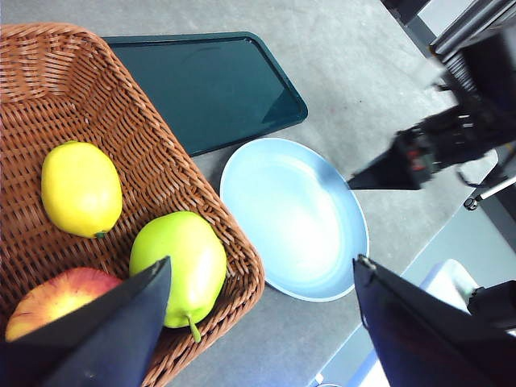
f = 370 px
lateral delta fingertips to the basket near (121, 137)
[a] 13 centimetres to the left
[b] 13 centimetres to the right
[a] 13 centimetres to the left
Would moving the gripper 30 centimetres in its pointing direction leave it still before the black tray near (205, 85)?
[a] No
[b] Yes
[b] Yes
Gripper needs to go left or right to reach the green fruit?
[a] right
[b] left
[b] left
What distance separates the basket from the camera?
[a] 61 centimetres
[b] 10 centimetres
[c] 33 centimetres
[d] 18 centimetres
[c] 33 centimetres
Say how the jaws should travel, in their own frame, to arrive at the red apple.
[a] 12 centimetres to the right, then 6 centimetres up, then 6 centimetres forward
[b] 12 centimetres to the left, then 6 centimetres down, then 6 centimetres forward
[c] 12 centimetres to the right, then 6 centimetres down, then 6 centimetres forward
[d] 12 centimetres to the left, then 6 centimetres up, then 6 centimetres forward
[b] 12 centimetres to the left, then 6 centimetres down, then 6 centimetres forward
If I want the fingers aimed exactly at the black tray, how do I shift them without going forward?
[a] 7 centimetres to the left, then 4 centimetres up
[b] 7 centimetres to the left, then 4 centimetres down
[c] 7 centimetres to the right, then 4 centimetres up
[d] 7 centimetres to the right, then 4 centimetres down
[a] 7 centimetres to the left, then 4 centimetres up
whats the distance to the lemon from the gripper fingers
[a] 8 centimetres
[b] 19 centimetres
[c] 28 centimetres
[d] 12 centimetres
[b] 19 centimetres
